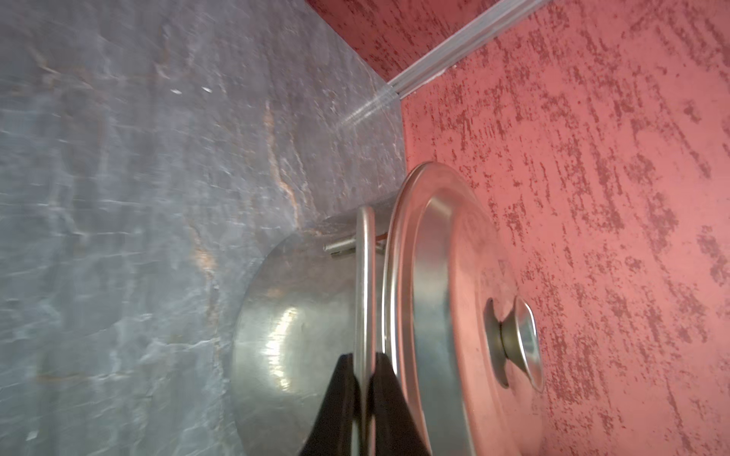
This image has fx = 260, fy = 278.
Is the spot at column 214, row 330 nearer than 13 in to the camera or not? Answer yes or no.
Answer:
yes
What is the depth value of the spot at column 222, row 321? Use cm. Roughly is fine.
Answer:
22 cm
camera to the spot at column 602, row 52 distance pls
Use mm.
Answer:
371 mm
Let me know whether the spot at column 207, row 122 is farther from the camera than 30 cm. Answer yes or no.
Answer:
no
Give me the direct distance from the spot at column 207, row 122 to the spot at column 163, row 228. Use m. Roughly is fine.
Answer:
0.10 m
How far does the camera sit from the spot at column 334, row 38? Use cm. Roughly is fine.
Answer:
43 cm
